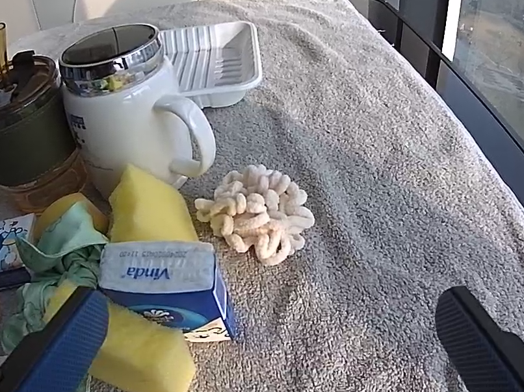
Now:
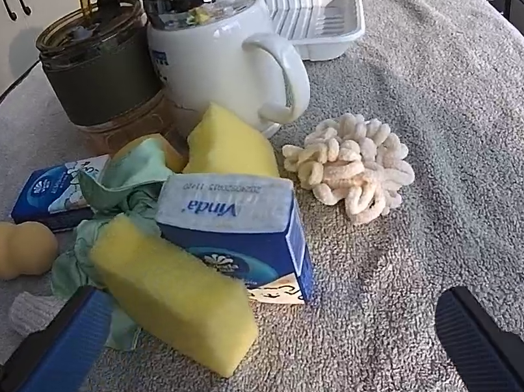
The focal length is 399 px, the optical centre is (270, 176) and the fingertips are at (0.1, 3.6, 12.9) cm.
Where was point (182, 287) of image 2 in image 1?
[131, 341]
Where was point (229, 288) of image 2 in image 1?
[170, 337]
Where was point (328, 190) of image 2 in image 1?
[239, 239]
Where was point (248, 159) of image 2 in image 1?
[169, 220]
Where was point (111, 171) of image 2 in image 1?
[46, 236]
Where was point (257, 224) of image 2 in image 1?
[188, 284]
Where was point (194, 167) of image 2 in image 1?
[121, 229]
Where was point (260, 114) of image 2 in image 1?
[170, 169]
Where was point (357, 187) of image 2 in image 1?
[265, 235]
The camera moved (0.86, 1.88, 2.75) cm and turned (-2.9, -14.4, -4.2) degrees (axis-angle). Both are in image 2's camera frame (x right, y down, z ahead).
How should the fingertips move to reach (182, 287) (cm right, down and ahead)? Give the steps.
Same point in image 1: (131, 341)
Lens distortion: too large to triangulate
Depth by eye ≈ 14.3 cm
Right of the camera ≈ -3.3 cm
Down from the camera ≈ 4.2 cm
Offset = (right, down, depth) - fingertips = (-3.3, 4.2, 14.3) - (0.1, 3.6, 12.9) = (-3.4, 0.6, 1.4) cm
If I closed now, would that point be between the fingertips? maybe
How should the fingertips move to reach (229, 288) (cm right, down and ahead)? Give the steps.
Same point in image 1: (170, 337)
Lens distortion: too large to triangulate
Depth by eye ≈ 14.3 cm
Right of the camera = (x - centre x) * depth / focal length = (229 - 270) * 14.3 / 399 = -1.5 cm
Down from the camera = (y - centre y) * depth / focal length = (288 - 176) * 14.3 / 399 = 4.0 cm
Offset = (right, down, depth) - fingertips = (-1.5, 4.0, 14.3) - (0.1, 3.6, 12.9) = (-1.6, 0.4, 1.4) cm
If I closed now, would that point be between the fingertips? maybe
